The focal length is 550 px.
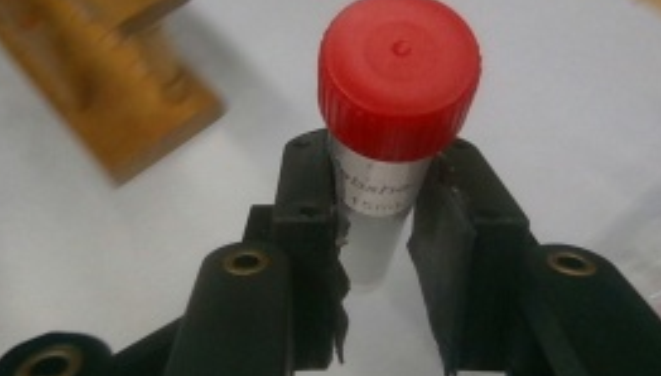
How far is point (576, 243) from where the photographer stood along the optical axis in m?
0.249

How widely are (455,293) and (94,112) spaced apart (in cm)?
24.2

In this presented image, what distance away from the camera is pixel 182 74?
0.279m

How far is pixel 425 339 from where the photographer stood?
9.01 inches

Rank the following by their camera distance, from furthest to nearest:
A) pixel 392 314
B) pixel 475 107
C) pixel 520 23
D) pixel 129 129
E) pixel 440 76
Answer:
pixel 520 23, pixel 475 107, pixel 129 129, pixel 392 314, pixel 440 76

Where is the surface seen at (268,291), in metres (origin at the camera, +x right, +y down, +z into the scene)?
(-0.007, 0.012, 0.066)

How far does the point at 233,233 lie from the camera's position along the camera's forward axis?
25.4cm

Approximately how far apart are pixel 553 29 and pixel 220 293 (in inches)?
12.23

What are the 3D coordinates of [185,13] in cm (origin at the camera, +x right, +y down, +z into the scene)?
(-9.0, -10.8, 33.1)

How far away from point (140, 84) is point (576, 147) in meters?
0.225

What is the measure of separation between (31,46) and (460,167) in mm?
219

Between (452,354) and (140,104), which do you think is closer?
(452,354)

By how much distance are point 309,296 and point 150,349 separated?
2.2 centimetres

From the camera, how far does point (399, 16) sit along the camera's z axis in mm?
68

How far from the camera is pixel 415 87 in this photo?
64 mm

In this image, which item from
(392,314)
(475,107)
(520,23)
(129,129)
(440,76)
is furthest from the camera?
(520,23)

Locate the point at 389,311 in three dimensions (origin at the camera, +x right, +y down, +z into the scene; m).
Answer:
(0.025, 0.051, 0.235)

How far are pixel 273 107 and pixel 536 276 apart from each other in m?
0.235

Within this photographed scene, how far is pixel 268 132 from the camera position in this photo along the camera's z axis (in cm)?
28.4

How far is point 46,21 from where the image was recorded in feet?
1.011

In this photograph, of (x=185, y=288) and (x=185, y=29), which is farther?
(x=185, y=29)

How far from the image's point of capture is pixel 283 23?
325 mm

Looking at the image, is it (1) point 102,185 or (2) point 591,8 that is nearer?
(1) point 102,185
